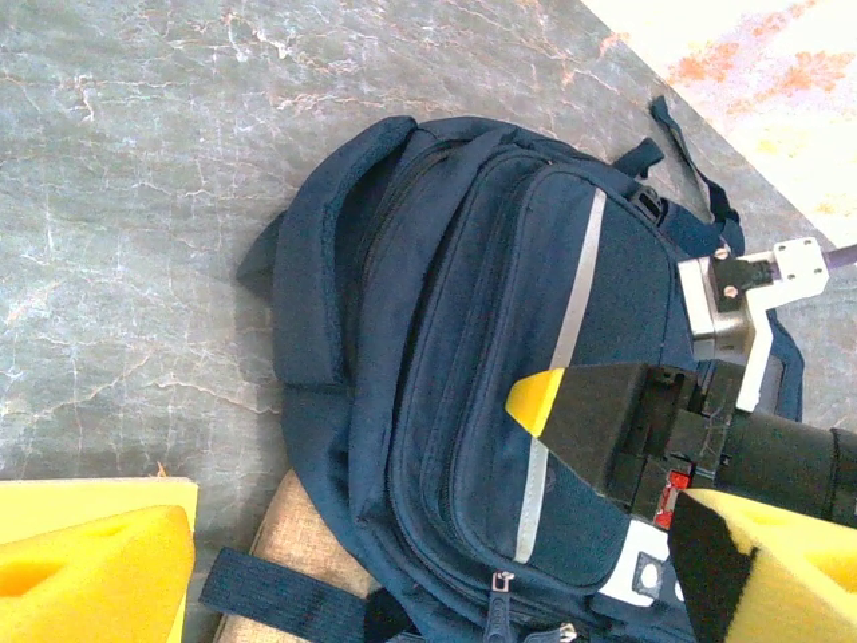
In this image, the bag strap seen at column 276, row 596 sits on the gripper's left.
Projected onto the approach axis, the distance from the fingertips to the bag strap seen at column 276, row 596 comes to 8.6 cm.
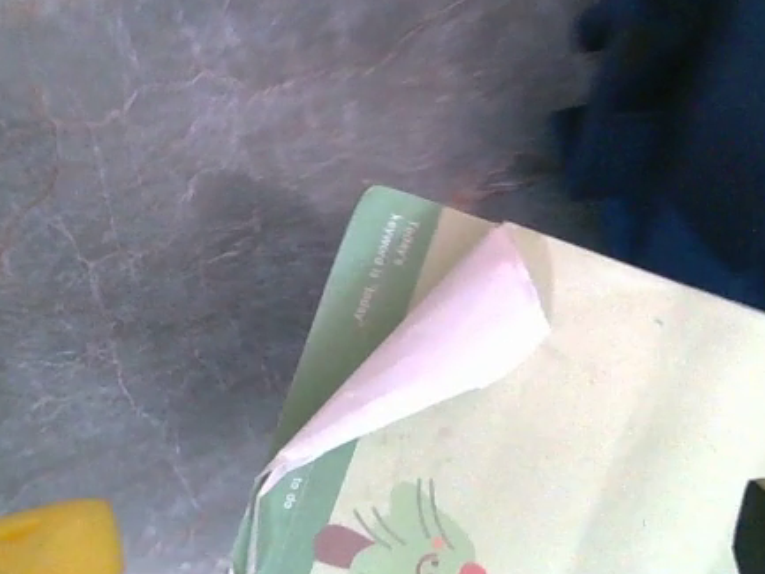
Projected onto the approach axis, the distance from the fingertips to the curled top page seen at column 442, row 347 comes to 3.7 cm.
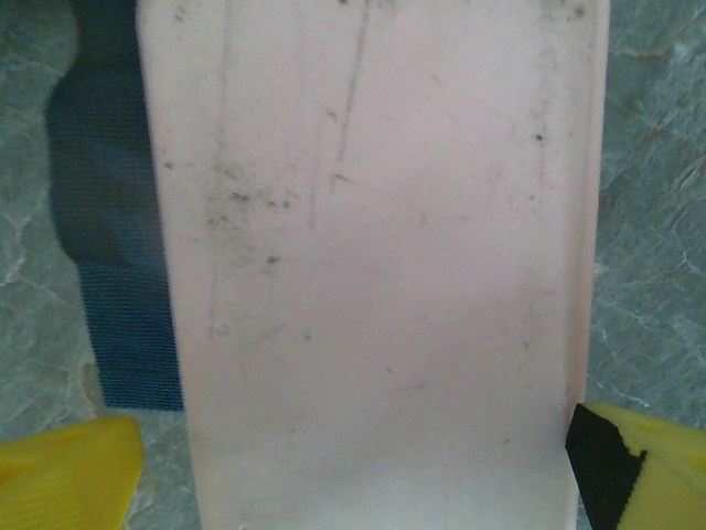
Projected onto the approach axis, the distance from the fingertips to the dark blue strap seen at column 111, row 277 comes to 3.5 cm.
